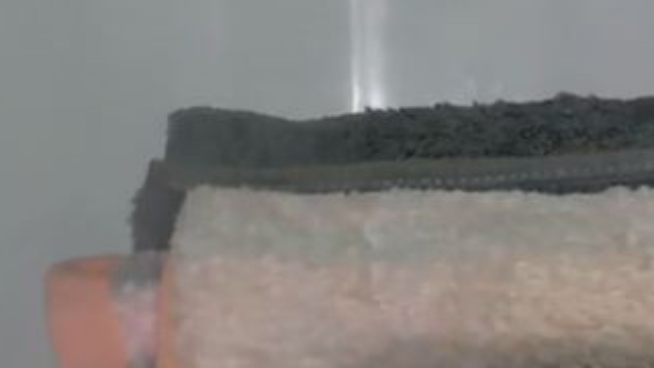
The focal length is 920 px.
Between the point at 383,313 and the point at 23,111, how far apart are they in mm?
151

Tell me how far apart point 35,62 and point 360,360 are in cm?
15.6

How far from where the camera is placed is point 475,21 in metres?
0.264

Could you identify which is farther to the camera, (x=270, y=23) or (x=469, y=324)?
(x=270, y=23)

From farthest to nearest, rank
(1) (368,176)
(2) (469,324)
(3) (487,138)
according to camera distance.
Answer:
(3) (487,138)
(1) (368,176)
(2) (469,324)

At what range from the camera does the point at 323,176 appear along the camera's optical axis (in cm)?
19.4

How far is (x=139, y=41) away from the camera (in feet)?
0.880

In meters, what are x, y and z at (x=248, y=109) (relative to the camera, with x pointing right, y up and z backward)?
(-0.022, 0.021, -0.264)

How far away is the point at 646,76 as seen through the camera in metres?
0.259

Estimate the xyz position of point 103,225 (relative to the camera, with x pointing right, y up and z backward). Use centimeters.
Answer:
(-6.2, -1.2, -26.1)

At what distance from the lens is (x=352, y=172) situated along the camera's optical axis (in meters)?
0.197

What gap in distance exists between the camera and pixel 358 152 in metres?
0.219

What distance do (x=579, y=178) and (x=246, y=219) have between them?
76 millimetres

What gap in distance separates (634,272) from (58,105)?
6.89 inches

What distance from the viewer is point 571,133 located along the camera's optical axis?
218mm

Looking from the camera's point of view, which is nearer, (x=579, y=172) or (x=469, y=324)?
(x=469, y=324)

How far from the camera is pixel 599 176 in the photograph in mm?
200

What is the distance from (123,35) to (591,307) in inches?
6.60

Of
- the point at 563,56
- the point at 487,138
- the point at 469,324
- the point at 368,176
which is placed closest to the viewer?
the point at 469,324

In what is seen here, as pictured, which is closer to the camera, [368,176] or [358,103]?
[368,176]

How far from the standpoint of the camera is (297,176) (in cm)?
19.3

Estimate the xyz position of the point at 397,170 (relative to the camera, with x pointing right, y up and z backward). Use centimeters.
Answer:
(1.5, 0.3, -19.9)

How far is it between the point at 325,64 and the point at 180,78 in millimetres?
41
